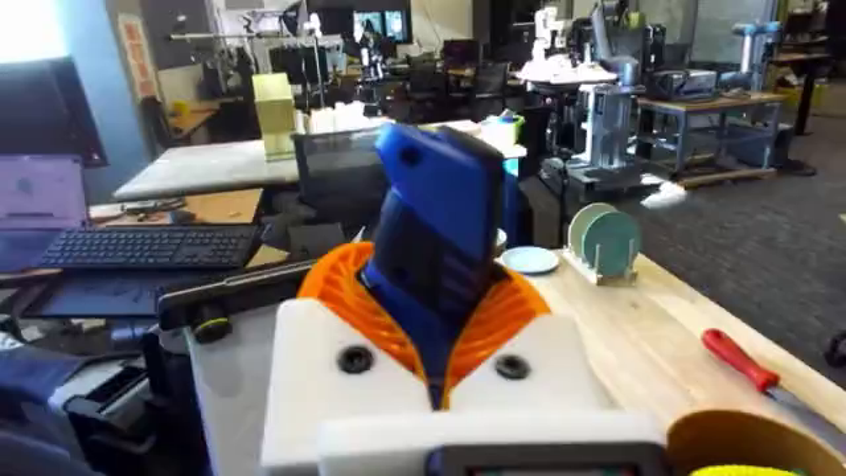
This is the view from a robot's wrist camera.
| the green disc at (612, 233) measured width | 11 centimeters |
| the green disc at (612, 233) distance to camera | 86 centimeters |
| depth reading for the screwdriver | 64 centimeters |
